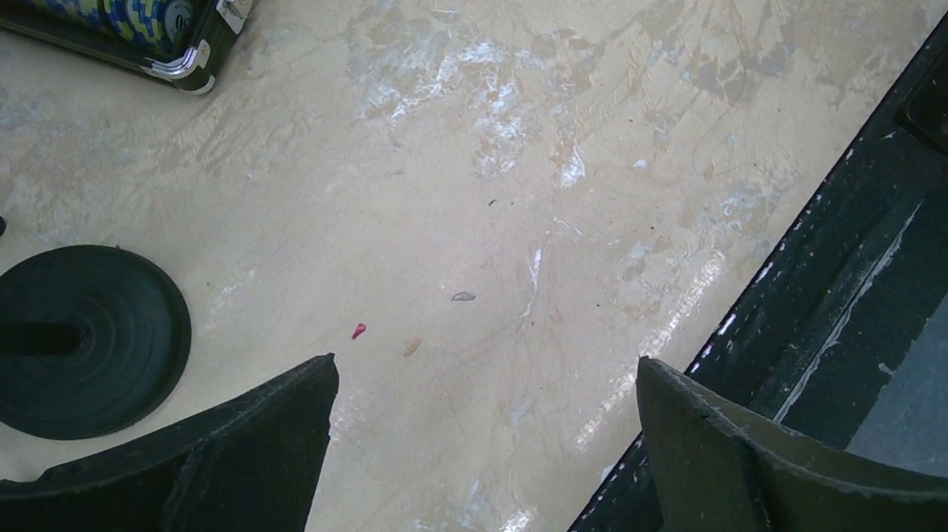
(1) Please report the left/right offset of the black stand at pixel [93, 307] from the gripper. Round it.
Solution: 23 cm left.
(2) Determine if the end effector, advanced 20 cm along its pointing direction, would still be short of the black stand at pixel [93, 307]. Reply YES or NO.
Solution: NO.
